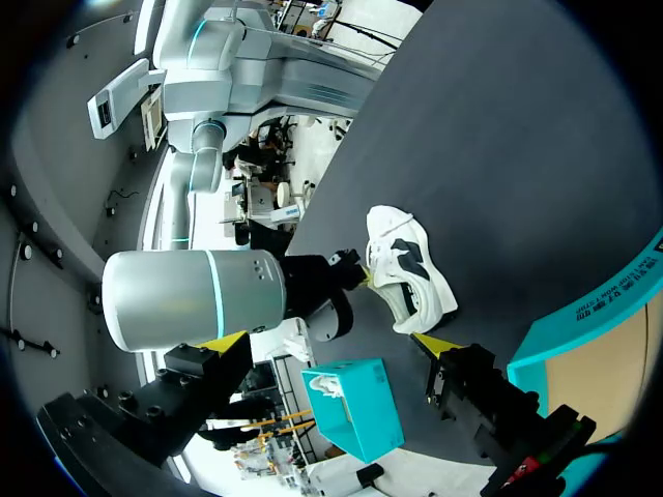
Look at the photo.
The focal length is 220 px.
Input: Looking at this photo, what's the depth of the spot at pixel (x=268, y=183)?
A. 16.7m
B. 7.8m
C. 3.6m
D. 36.0m
Output: C
Input: what is distance of the spot at pixel (x=263, y=346) to the camera
A. 1.5m
B. 0.7m
C. 3.0m
D. 5.9m
Output: C
Input: Compute the norm of the vector from the spot at pixel (x=290, y=320) to the spot at pixel (x=268, y=183).
A. 2.4m
B. 5.0m
C. 1.1m
Output: A
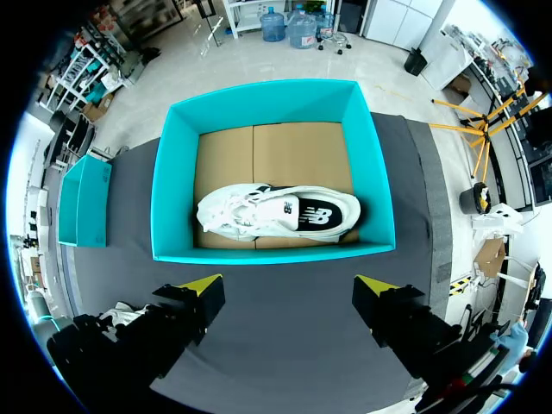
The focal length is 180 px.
Input: Looking at this photo, what's the depth of the spot at pixel (x=330, y=243)?
A. 0.8m
B. 0.4m
Output: B
Input: what is distance of the spot at pixel (x=257, y=170) to the camera
A. 0.2m
B. 0.4m
C. 0.1m
Output: B
Input: Compute the norm of the vector from the spot at pixel (x=266, y=148) to the spot at pixel (x=304, y=59).
A. 0.8m
B. 1.7m
Output: B
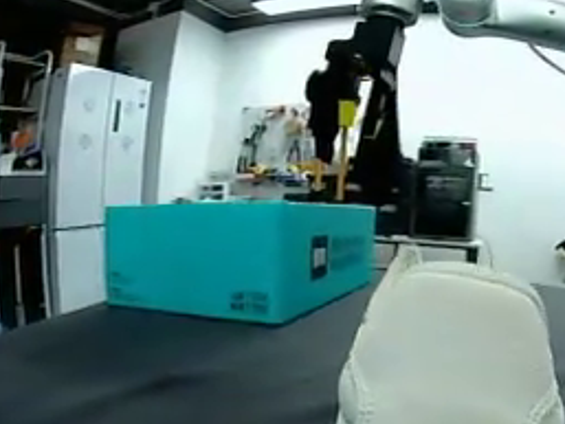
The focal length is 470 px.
Input: Looking at this photo, what's the depth of the spot at pixel (x=442, y=117)?
A. 1.7m
B. 3.2m
C. 5.8m
Output: B
Input: what is distance of the spot at pixel (x=168, y=77) to the camera
A. 7.5m
B. 3.6m
Output: B
Input: Compute the norm of the vector from the spot at pixel (x=168, y=77) to the spot at pixel (x=78, y=262).
A. 1.6m
B. 6.9m
C. 3.3m
Output: A
